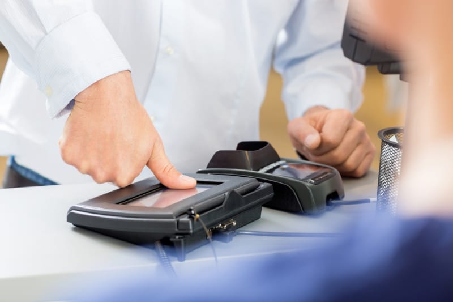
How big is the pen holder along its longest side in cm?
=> ~10.3 cm
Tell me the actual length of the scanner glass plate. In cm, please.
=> ~10.5 cm
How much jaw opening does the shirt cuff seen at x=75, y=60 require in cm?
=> ~12.0 cm
